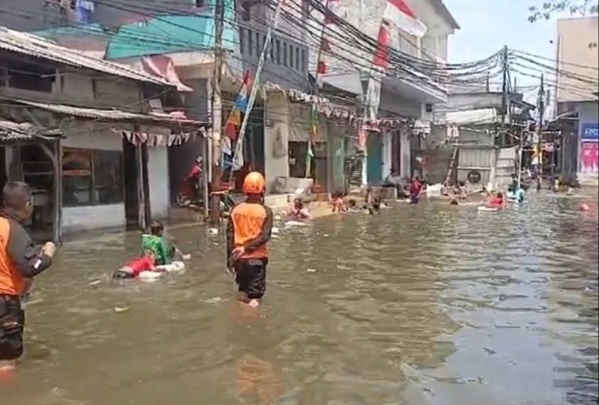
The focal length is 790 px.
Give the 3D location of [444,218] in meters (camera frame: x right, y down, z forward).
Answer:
(4.30, 0.48, 23.33)

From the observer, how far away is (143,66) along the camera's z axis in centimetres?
2052

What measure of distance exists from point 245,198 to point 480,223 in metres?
13.7

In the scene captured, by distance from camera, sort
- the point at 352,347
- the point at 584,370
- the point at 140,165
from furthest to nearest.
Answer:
the point at 140,165 > the point at 352,347 > the point at 584,370

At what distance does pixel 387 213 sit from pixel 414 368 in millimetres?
19059

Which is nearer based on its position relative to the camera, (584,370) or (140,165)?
(584,370)

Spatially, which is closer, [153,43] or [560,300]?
[560,300]

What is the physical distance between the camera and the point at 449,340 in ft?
24.5

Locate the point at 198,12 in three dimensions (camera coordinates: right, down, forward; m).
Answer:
(-2.75, -5.16, 21.39)

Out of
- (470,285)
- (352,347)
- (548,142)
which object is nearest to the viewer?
(352,347)

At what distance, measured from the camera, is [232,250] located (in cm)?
853

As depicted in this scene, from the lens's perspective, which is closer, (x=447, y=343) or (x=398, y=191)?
(x=447, y=343)

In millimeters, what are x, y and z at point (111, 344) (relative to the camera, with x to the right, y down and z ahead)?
(-1727, 1312, 7262)

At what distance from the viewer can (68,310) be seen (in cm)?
911

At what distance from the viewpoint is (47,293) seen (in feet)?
33.9

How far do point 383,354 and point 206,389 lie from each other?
178 centimetres

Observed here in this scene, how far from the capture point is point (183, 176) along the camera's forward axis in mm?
23016

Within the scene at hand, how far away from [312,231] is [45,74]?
690 cm

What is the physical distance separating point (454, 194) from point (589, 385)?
32110mm

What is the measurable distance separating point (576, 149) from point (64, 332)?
5.90m

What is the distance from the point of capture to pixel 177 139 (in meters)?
18.5

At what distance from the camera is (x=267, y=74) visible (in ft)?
81.2

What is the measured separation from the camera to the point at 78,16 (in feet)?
71.8
